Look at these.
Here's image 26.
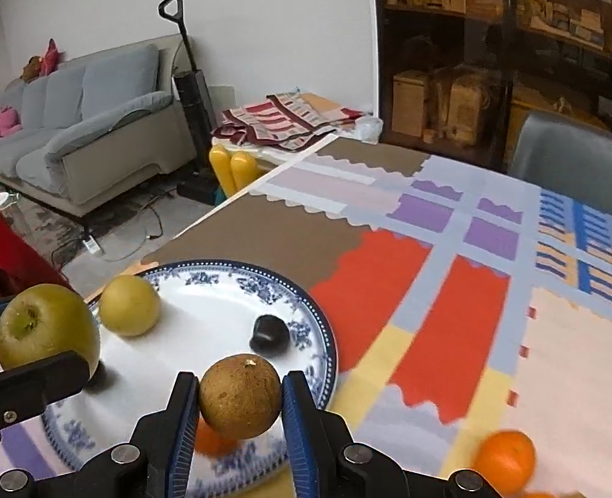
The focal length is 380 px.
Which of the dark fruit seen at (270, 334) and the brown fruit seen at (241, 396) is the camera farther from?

the dark fruit

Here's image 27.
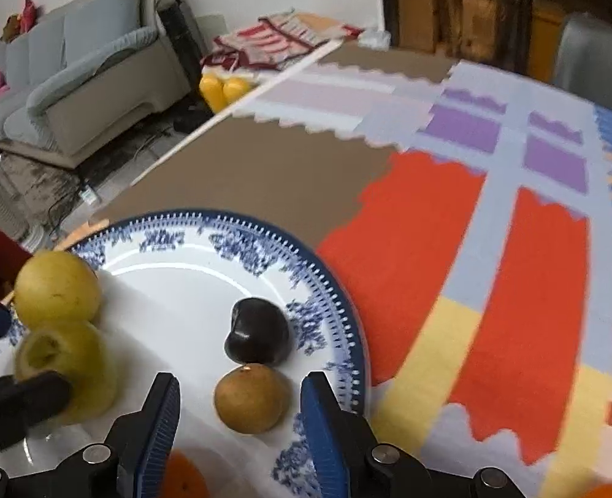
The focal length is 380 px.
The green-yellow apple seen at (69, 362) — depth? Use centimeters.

11.9 cm

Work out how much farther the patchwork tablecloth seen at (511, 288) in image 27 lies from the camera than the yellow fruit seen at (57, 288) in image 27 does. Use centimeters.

2.8 cm

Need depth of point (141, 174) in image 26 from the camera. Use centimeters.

188.9 cm

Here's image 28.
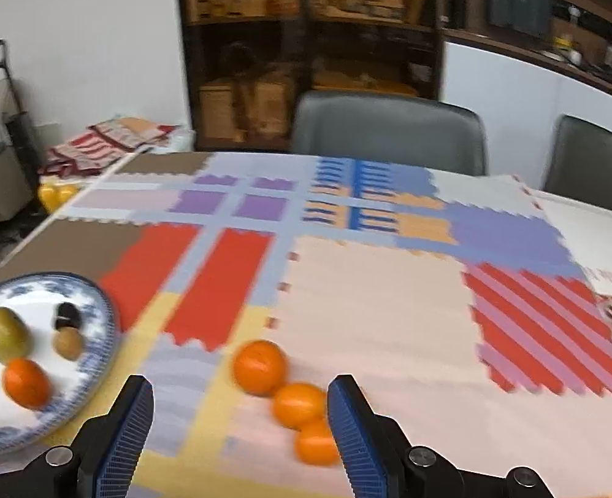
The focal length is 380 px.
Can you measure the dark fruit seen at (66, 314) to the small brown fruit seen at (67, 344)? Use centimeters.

3.6 cm

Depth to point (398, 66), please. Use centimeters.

119.5 cm

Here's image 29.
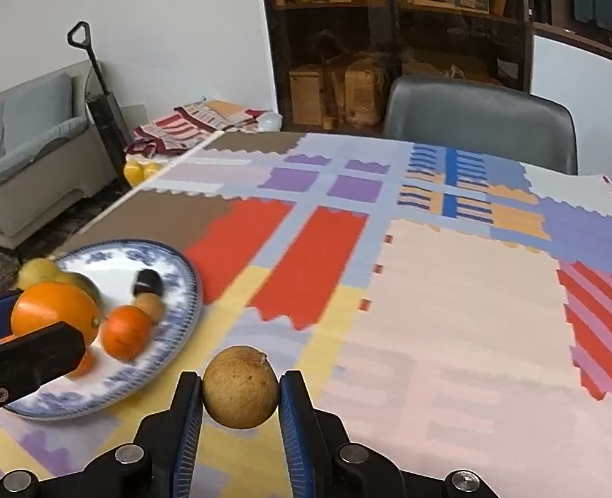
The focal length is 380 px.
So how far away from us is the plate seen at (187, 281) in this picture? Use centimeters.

31.0 cm

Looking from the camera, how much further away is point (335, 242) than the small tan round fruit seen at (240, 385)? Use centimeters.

26.7 cm

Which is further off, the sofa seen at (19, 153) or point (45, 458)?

the sofa seen at (19, 153)

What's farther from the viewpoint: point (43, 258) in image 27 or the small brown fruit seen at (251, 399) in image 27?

point (43, 258) in image 27

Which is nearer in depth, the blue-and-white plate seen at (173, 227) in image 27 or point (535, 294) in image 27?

point (535, 294) in image 27

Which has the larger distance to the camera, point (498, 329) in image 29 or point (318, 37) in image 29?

point (318, 37) in image 29

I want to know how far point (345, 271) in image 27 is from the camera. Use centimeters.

20.2 cm

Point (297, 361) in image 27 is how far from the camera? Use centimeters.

15.8 cm

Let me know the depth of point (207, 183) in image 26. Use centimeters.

198.2 cm

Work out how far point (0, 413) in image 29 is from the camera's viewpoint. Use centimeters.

20.3 cm

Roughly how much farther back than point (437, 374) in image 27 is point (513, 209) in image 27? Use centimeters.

6.9 cm

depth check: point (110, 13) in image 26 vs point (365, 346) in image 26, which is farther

point (110, 13) in image 26

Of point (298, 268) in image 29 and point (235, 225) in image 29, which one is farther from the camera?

point (235, 225) in image 29

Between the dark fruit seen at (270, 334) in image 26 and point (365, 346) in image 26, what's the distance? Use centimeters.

7.3 cm

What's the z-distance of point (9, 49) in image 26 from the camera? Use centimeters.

282.9 cm

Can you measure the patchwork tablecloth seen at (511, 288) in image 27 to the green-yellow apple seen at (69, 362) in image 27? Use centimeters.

21.4 cm

